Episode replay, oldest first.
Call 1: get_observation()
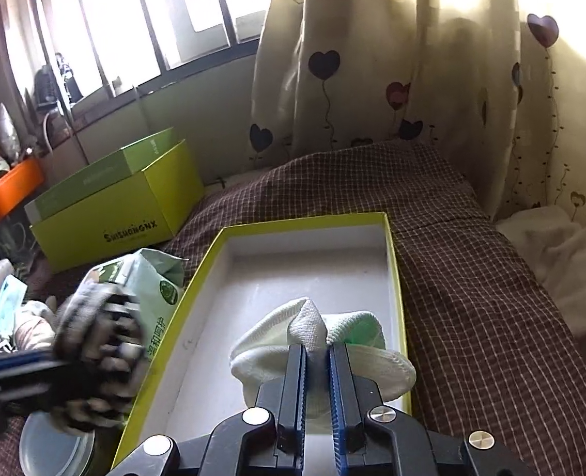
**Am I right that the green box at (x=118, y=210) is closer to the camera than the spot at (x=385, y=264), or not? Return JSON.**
{"value": false}

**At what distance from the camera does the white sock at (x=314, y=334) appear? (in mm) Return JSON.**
{"value_mm": 121}

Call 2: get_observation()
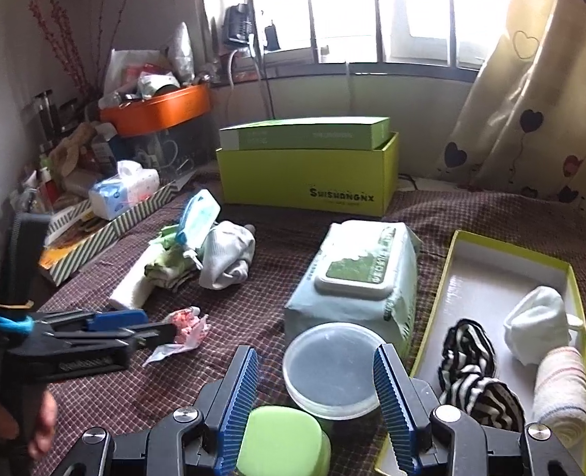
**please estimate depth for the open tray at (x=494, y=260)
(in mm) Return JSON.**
{"value_mm": 308}

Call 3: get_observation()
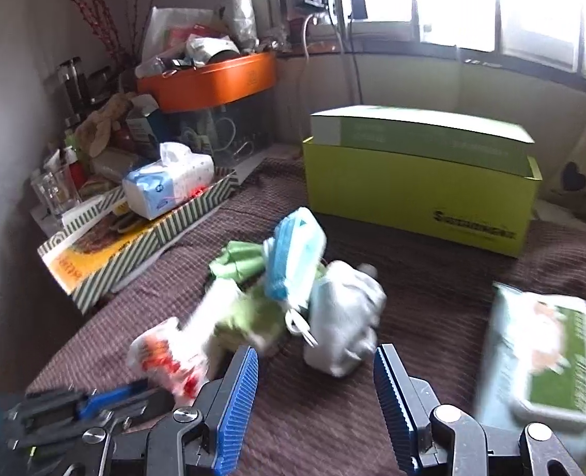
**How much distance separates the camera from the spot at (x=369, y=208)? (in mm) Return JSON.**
{"value_mm": 371}

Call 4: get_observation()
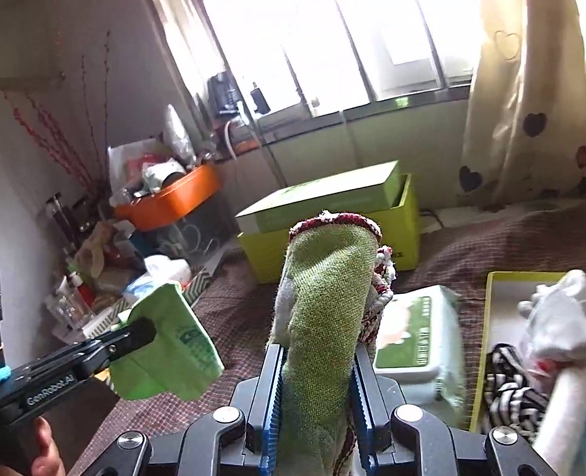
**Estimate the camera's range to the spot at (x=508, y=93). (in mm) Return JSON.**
{"value_mm": 393}

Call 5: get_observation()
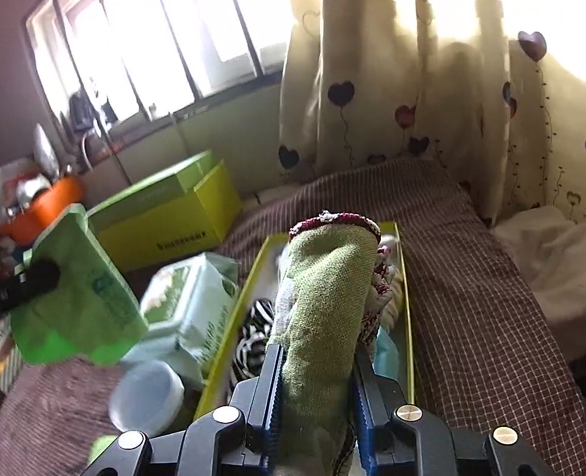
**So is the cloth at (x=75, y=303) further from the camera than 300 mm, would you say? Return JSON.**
{"value": false}

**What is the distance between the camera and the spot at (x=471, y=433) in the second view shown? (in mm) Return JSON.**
{"value_mm": 59}

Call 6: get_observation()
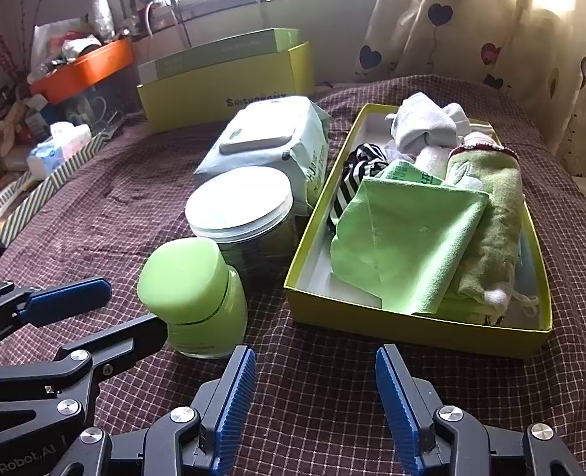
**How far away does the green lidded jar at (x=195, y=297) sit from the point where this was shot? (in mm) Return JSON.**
{"value_mm": 148}

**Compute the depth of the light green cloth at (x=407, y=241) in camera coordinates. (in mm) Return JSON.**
{"value_mm": 180}

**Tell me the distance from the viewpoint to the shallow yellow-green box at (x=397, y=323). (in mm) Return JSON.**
{"value_mm": 153}

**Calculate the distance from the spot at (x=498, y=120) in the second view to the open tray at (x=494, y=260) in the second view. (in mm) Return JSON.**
{"value_mm": 289}

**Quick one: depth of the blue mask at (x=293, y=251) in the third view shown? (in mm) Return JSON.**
{"value_mm": 245}

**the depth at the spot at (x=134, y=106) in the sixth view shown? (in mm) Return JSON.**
{"value_mm": 732}

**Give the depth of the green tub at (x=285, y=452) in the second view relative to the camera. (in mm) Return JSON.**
{"value_mm": 141}

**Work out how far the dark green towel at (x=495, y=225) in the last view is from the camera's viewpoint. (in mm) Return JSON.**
{"value_mm": 148}

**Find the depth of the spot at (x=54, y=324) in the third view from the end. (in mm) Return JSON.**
{"value_mm": 900}

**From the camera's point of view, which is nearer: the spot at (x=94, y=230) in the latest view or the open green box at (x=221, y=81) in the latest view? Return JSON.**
{"value": "spot at (x=94, y=230) in the latest view"}

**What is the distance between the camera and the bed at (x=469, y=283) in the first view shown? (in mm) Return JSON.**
{"value_mm": 216}

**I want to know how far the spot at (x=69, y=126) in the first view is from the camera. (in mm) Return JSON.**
{"value_mm": 558}

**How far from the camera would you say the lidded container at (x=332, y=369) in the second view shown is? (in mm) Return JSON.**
{"value_mm": 184}

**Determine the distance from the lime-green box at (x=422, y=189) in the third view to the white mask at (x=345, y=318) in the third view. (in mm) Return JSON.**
{"value_mm": 179}

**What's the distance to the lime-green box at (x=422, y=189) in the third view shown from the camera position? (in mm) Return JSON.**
{"value_mm": 320}

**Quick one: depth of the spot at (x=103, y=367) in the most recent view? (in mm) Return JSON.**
{"value_mm": 99}

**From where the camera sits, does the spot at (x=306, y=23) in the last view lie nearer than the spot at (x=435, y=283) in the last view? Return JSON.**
{"value": false}

